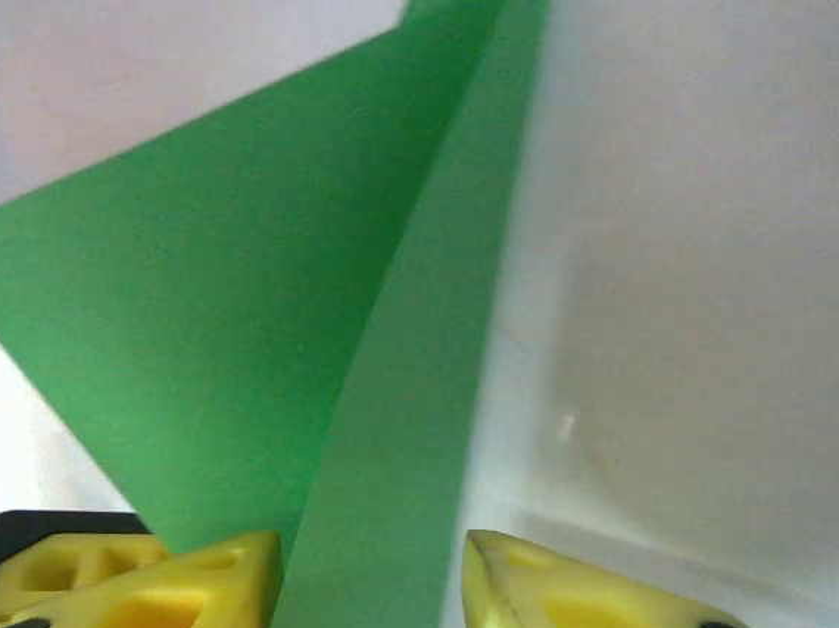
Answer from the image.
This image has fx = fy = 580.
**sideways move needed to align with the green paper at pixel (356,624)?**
0.3 cm left

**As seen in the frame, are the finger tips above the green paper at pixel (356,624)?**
yes

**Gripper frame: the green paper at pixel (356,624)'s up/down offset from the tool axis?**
1.4 cm down

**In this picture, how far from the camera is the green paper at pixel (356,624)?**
9.9 cm

